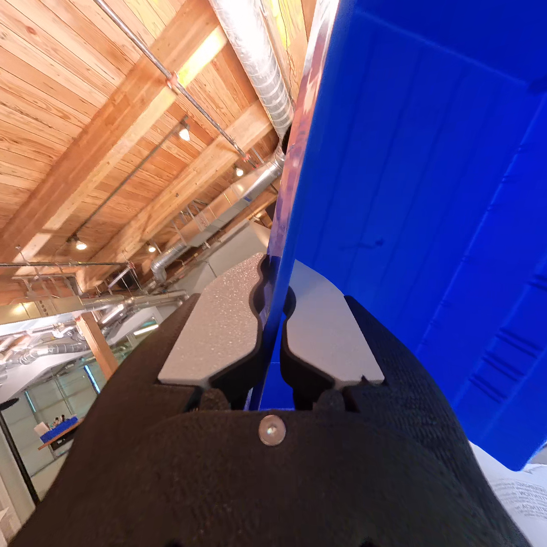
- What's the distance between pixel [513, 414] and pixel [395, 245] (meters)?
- 0.152 meters.
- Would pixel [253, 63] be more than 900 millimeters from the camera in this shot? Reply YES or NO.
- YES.
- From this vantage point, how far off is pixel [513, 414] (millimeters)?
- 171 millimeters.
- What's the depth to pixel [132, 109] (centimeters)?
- 198.7 centimeters.
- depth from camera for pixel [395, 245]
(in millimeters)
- 190 millimeters.
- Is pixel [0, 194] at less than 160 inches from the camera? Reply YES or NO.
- YES.
